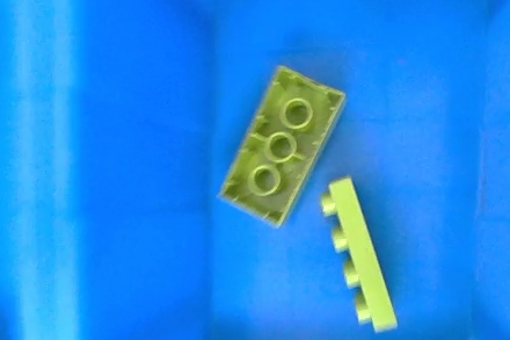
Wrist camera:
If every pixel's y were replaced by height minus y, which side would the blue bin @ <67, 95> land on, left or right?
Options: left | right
left

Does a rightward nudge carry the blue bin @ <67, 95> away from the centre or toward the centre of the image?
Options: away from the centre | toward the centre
toward the centre

